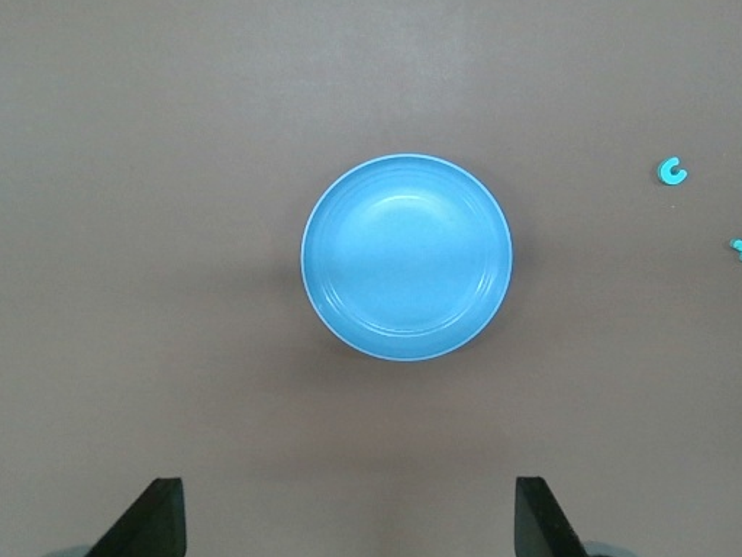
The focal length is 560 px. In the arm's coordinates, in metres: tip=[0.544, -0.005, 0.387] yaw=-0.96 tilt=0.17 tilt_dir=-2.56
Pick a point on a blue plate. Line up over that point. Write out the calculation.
Blue plate: pixel (406, 241)
Going straight down, the gripper lands at: (378, 237)
Offset right in the picture ≈ 0.028 m
Offset up in the picture ≈ -0.004 m
Picture right, in the arm's axes = (cos(yaw), sin(yaw)) = (cos(-0.96), sin(-0.96)) = (0.574, -0.819)
Picture up, in the arm's axes = (-sin(yaw), cos(yaw)) = (0.819, 0.574)
Move = offset right × picture right + offset up × picture up = 0.028 × (0.574, -0.819) + (-0.004) × (0.819, 0.574) = (0.013, -0.025) m
Target = tip + move = (0.544, -0.005) + (0.013, -0.025) = (0.557, -0.030) m
Length of the move = √(0.013² + (-0.025)²) = 0.028 m
Lined up before moving (within 0.02 m)? 0.028 ≥ 0.02, so no
